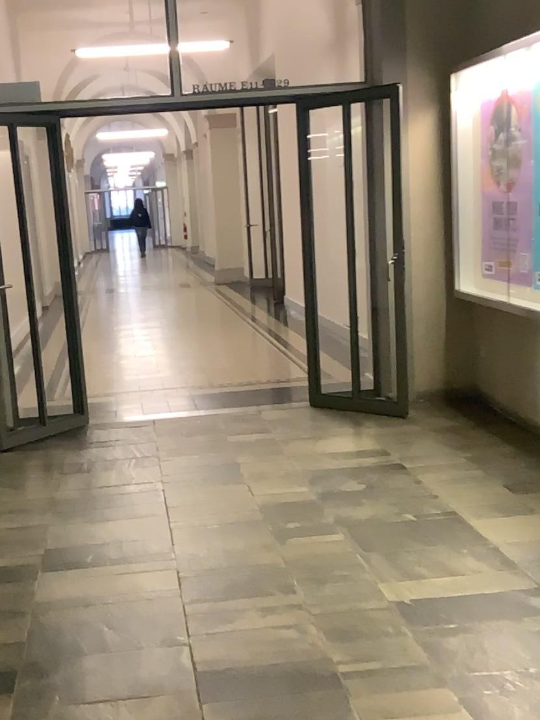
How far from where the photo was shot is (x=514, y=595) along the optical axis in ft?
12.6

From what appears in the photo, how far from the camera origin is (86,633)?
3.64 metres

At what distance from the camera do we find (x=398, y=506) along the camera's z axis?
4.94m

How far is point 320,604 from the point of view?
383 cm

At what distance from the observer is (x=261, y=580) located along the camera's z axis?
4.08m

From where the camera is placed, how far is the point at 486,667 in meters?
3.27

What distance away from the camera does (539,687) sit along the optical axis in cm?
313
